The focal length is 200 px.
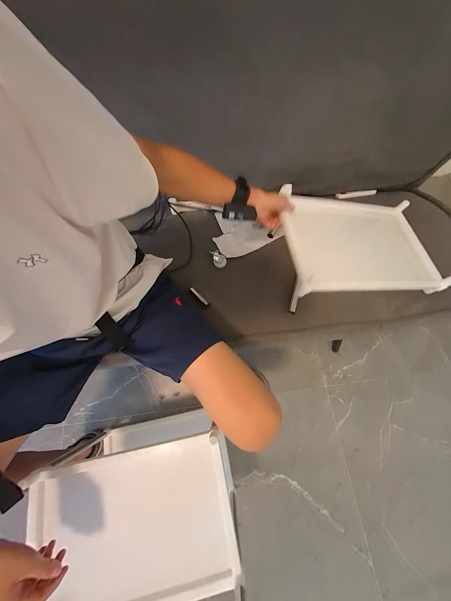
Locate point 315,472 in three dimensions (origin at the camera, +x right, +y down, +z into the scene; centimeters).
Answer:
(32.7, 62.4, 73.5)

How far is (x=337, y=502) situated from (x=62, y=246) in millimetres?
1056

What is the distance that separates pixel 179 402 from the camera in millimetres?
812

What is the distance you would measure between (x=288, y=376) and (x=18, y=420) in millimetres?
800

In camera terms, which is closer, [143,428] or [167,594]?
[167,594]

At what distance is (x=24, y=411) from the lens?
0.41 m

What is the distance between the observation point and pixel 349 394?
2.637ft

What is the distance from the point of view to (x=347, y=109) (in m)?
0.58

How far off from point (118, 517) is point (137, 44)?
3.595 ft

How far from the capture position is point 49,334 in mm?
322

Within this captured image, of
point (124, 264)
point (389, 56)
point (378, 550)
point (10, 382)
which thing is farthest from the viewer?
point (378, 550)

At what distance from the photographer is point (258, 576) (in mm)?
626

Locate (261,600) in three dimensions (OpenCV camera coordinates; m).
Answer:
(0.108, 0.895, 0.606)

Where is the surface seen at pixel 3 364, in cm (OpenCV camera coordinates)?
(-42.3, 12.2, 38.7)

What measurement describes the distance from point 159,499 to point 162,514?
0.03 meters

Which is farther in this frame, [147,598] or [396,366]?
[396,366]

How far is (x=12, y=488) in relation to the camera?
1.209 feet

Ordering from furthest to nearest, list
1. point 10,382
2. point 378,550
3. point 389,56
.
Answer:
point 378,550, point 389,56, point 10,382

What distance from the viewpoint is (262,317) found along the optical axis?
0.63 m

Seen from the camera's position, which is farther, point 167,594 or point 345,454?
point 345,454

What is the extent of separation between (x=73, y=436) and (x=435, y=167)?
5.188 feet

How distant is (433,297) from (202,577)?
878mm

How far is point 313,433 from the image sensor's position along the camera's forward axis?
77.9 cm
